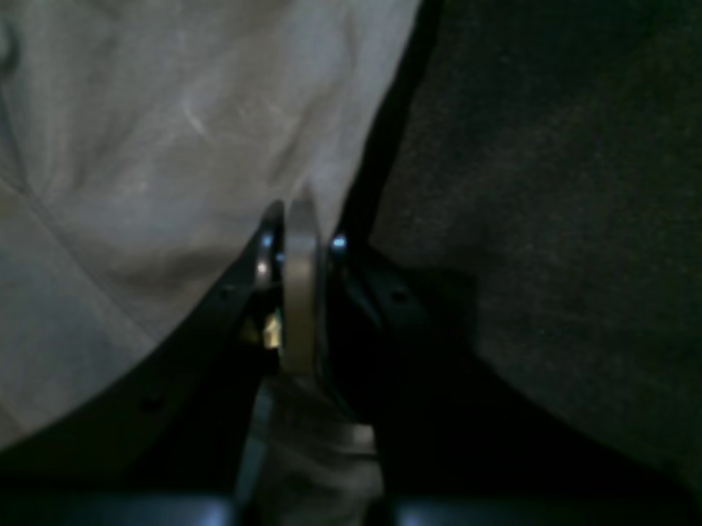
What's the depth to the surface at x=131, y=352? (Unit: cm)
about 13.0 cm
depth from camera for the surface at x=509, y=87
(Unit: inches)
about 5.1 in
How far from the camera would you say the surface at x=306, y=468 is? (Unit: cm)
about 12.1 cm
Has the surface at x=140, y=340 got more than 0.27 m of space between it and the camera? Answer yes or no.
no
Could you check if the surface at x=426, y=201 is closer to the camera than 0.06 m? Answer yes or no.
no
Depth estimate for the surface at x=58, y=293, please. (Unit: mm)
about 133 mm
